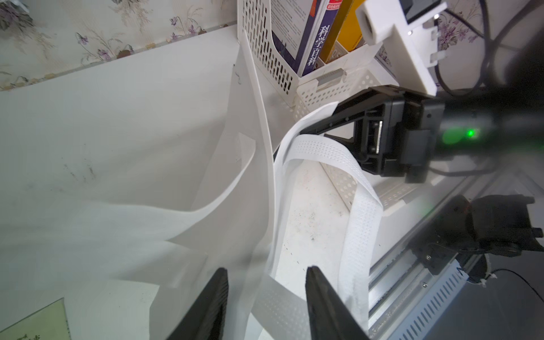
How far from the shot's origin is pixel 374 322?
350 mm

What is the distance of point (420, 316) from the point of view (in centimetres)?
36.3

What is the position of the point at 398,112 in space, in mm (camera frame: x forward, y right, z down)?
(150, 102, -40)

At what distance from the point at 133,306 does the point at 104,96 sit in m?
0.422

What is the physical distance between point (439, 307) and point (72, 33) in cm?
94.4

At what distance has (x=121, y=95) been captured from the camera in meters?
0.448

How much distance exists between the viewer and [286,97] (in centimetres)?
49.1

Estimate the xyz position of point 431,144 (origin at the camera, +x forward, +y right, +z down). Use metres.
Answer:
(0.138, 0.118, -0.016)

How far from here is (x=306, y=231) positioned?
390 millimetres

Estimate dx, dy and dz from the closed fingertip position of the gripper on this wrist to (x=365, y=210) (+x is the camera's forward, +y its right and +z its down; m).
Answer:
(0.083, 0.091, -0.013)

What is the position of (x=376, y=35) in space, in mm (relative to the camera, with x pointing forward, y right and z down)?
(147, 83, -95)

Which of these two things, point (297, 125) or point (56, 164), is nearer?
point (297, 125)

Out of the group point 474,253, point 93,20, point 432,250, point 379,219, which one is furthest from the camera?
point 93,20

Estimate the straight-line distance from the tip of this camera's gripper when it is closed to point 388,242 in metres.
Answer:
0.414

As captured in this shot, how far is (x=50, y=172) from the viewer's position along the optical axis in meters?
0.368

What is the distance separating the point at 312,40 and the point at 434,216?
454mm

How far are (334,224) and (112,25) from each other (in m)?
0.674

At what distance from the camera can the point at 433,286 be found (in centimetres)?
38.4

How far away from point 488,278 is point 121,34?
98.5cm

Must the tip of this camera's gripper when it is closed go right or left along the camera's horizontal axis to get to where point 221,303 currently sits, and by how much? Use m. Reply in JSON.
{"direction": "left", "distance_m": 0.021}

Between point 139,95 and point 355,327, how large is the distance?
55.7 centimetres

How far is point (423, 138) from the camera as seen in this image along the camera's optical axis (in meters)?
0.139

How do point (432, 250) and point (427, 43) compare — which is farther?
point (432, 250)

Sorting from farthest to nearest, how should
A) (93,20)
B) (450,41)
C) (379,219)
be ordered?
(450,41), (93,20), (379,219)

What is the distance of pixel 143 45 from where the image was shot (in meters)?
0.522

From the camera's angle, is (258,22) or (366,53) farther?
(366,53)

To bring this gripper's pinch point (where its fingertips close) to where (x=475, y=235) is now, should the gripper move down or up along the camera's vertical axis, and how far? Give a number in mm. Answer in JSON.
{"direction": "down", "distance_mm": 65}
